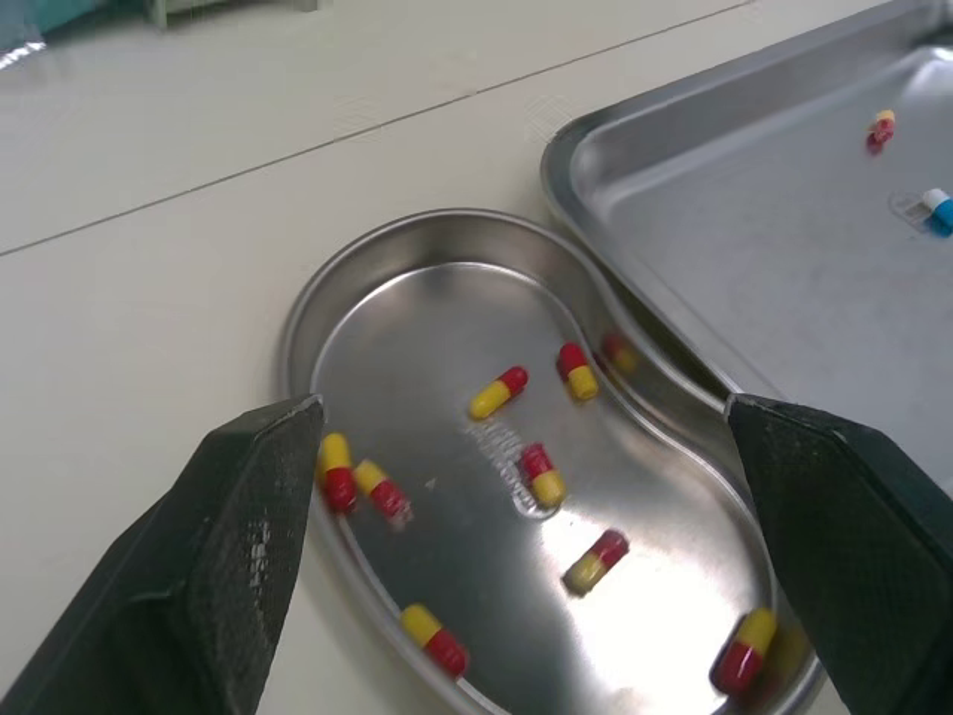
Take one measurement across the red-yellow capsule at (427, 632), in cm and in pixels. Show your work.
True size ≈ 2.1 cm
Edges: (405, 610), (464, 669)
Apparent size = √((464 − 405)² + (669 − 610)²) = 83 px
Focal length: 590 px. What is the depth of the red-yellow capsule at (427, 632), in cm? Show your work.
Distance from the camera = focal length × true size / apparent size = 590 × 2.1 / 83 = 14.9 cm
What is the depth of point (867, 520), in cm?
6.7
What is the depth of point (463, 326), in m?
0.210
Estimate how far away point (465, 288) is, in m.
0.219
